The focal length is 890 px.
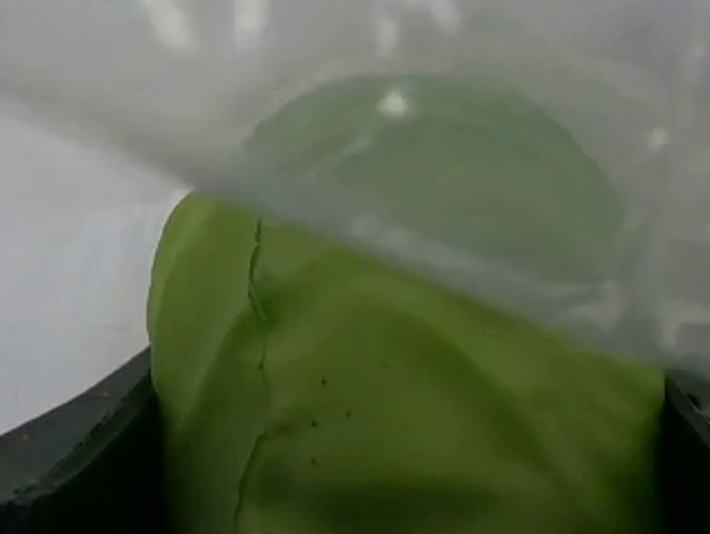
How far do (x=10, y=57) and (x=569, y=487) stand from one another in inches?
8.50

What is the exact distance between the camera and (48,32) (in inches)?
9.86

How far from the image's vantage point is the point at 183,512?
0.106 m

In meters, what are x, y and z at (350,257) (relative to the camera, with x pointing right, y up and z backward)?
(0.000, 0.001, -0.099)

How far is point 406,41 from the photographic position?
220 millimetres

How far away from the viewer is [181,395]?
10.7cm

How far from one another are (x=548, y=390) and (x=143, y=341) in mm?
171

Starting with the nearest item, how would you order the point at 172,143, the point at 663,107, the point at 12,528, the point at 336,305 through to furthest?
1. the point at 12,528
2. the point at 336,305
3. the point at 663,107
4. the point at 172,143

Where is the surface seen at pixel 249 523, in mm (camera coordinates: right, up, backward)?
(-11, -26, -94)

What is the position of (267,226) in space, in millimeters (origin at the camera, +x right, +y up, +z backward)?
(-10, 5, -102)

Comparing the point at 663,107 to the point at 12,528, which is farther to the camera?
the point at 663,107

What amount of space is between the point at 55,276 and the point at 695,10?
0.603 ft

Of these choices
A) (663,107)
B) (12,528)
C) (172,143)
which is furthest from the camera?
(172,143)

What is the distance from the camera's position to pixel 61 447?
9.5 cm

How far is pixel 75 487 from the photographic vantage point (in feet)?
0.285

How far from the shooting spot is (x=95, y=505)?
0.092 metres

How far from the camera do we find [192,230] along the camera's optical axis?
11.0 cm

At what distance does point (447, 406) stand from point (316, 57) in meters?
0.152

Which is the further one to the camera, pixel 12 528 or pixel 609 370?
pixel 609 370

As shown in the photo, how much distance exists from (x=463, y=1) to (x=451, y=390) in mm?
146

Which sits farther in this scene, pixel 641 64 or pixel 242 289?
pixel 641 64

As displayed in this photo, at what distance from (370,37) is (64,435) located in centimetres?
14.9

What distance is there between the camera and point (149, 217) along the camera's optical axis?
245 millimetres
